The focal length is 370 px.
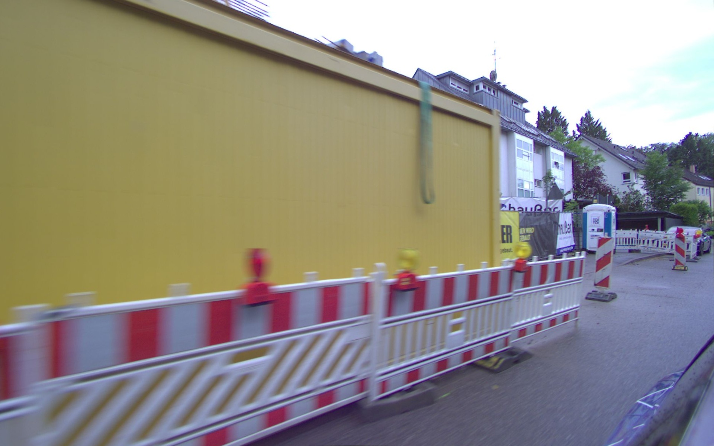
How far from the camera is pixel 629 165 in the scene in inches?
1759

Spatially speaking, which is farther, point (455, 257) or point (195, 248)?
point (455, 257)

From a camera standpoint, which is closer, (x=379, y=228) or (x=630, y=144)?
(x=379, y=228)

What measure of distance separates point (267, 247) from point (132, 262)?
843 mm

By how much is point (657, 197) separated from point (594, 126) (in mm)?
34862

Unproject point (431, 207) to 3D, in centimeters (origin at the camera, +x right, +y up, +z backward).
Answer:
(83, 11, -384)

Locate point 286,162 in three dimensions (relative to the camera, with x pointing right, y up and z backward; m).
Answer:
(-0.49, 0.40, -2.73)

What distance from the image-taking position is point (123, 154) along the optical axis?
2068 millimetres

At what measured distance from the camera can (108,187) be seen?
2.02m

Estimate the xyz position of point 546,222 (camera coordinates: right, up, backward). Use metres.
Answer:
(7.47, -0.15, -14.24)

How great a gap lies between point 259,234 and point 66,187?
3.62 feet

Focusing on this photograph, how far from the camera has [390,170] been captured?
343 centimetres

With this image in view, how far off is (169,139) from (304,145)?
0.97 meters

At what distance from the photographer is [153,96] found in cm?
215

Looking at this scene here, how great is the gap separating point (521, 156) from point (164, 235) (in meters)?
29.1

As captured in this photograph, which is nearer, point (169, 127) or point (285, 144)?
point (169, 127)

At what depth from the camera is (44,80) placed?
1.84 meters

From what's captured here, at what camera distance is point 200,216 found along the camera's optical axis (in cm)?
234

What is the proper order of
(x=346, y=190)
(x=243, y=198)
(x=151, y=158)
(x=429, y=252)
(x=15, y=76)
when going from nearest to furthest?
(x=15, y=76)
(x=151, y=158)
(x=243, y=198)
(x=346, y=190)
(x=429, y=252)

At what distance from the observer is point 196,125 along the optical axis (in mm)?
2325

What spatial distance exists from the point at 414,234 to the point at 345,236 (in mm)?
867

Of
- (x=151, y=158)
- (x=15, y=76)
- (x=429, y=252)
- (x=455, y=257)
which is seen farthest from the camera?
(x=455, y=257)

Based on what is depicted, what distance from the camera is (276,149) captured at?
270 centimetres
